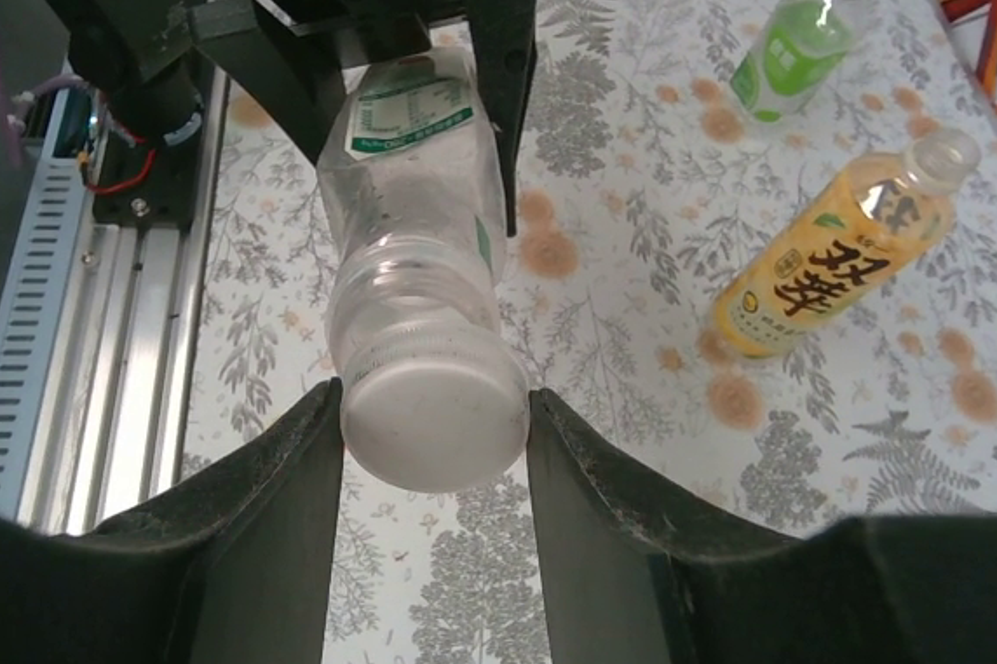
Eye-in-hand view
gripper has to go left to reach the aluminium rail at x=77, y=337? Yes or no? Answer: yes
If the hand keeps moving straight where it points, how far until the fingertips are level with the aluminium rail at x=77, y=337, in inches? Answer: around 8 in
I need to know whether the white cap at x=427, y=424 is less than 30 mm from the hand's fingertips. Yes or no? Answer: yes
